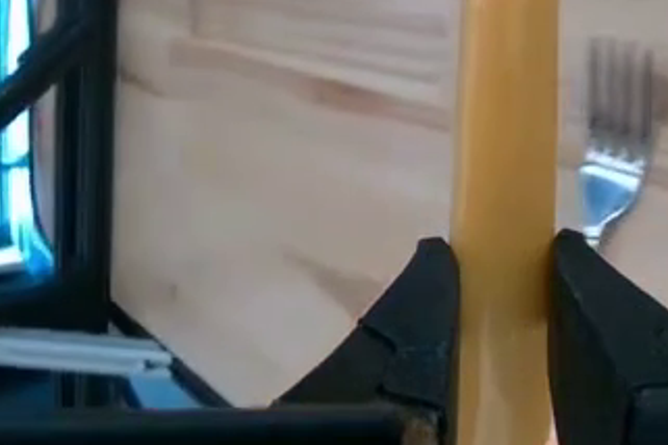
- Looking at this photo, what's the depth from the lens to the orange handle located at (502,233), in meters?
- Roughly 0.100 meters.
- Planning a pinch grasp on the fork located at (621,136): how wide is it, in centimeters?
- Probably around 2.4 centimeters.
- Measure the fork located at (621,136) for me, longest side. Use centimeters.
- That's around 6.8 centimeters.
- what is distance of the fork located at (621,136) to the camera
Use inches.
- It's roughly 9.7 inches from the lens.
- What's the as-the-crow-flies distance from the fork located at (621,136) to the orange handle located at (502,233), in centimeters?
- Best guess: 15.8 centimeters.
